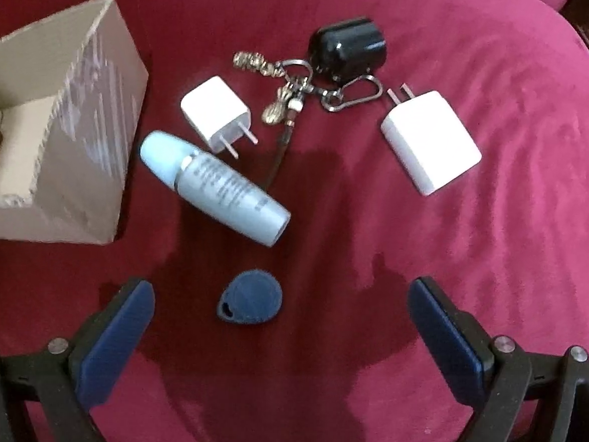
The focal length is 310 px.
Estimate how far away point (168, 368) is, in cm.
13.3
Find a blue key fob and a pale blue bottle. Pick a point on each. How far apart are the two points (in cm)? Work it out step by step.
Blue key fob: at (249, 304), depth ≈ 14.5 cm
Pale blue bottle: at (216, 187), depth ≈ 14.4 cm
Gap in the image plane ≈ 6.0 cm
Depth gap = 14.5 - 14.4 = 0.1 cm
Total distance = √(gap in the image plane² + depth gap²) = √(6.0² + 0.1²) = 6.0 cm
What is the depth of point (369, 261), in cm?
15.8
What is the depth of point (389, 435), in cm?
12.5
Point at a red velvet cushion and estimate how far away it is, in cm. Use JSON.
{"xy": [539, 243], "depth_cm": 16.7}
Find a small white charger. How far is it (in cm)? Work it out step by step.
Pixel: (216, 112)
Edges: (199, 135), (243, 102)
Size in pixels = √((243 - 199)² + (135 - 102)²) = 55 px
Actual size ≈ 2.9 cm
Depth = focal length · actual size / size in pixels = 310 · 2.9 / 55 = 16.3 cm
